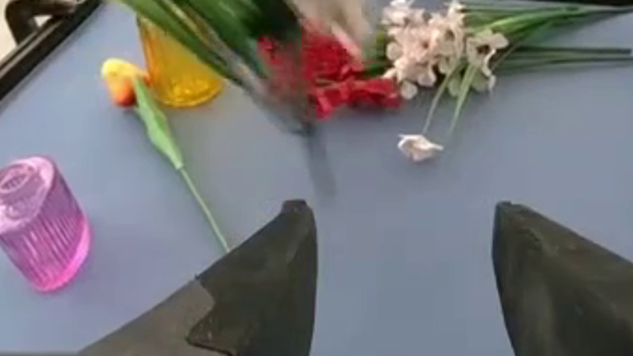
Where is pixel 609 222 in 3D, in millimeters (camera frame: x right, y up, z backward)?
(207, -31, -419)

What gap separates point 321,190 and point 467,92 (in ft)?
0.501

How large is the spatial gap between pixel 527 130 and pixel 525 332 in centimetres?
42.6

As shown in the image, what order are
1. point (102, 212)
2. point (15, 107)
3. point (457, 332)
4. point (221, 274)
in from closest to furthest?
point (221, 274) < point (457, 332) < point (102, 212) < point (15, 107)

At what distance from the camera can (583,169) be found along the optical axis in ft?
1.491

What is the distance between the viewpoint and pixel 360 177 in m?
0.475

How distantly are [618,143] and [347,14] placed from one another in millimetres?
322

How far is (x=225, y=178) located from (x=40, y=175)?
0.443 feet

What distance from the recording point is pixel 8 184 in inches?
15.95

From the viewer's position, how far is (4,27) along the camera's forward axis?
2.387 m

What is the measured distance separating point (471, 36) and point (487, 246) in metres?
0.186

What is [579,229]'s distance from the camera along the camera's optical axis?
16.48 inches

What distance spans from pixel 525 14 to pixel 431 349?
1.049ft

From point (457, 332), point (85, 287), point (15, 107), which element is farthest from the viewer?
point (15, 107)

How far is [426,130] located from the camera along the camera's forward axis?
0.500 metres

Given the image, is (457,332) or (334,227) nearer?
(457,332)

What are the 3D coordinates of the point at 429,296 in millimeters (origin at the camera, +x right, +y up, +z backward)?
(74, -76, -399)

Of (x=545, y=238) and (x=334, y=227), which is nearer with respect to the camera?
(x=545, y=238)

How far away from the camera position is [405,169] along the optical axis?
18.72 inches

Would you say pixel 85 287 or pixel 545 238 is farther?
pixel 85 287

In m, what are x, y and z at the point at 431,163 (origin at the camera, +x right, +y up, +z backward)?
(0.091, 0.012, -0.475)

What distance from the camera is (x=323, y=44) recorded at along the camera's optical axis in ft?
1.726

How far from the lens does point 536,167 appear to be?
1.508 ft
